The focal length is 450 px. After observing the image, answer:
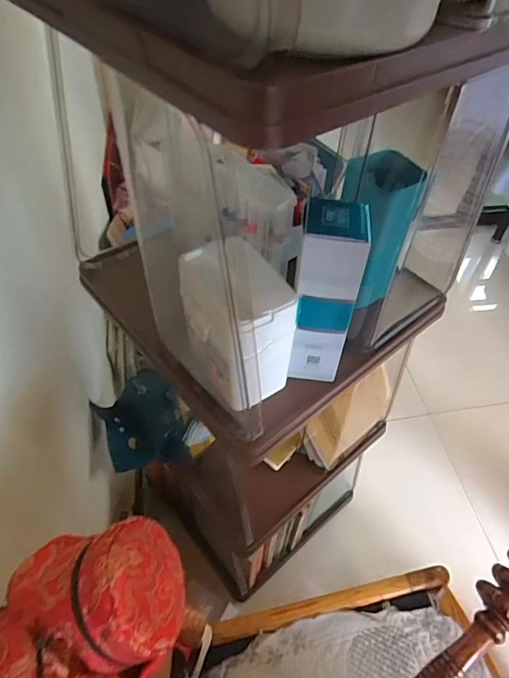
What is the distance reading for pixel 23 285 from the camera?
60.6 cm

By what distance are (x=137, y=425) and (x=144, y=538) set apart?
1.455 feet

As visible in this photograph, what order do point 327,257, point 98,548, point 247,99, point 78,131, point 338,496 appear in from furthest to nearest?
point 338,496 → point 78,131 → point 327,257 → point 98,548 → point 247,99

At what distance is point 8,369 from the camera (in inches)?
25.28

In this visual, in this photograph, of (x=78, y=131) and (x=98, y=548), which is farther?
(x=78, y=131)

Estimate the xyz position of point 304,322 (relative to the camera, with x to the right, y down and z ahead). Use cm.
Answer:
(4.9, -1.6, 42.2)

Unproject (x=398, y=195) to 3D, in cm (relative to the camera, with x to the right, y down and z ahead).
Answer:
(14.8, -14.7, 44.6)

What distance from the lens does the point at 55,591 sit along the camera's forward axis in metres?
0.288

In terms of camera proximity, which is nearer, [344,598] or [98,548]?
[98,548]

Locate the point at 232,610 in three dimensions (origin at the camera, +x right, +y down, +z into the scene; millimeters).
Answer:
(-43, 560, 936)

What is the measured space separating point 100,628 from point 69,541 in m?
0.066

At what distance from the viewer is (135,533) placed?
1.025 ft

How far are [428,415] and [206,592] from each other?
2.459ft

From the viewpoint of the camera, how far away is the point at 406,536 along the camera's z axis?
1146 mm

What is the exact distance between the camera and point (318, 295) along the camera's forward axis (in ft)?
1.274

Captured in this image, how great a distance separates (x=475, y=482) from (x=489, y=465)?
6.8 cm

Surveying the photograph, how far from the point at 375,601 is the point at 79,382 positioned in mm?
539

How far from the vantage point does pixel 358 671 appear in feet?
1.803

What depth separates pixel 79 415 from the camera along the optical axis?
0.730m

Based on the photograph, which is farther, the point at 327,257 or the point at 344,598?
the point at 344,598

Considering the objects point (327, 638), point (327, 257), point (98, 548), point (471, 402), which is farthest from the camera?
point (471, 402)

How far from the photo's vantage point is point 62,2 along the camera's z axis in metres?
0.271

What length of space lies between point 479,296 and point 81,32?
2.255 metres
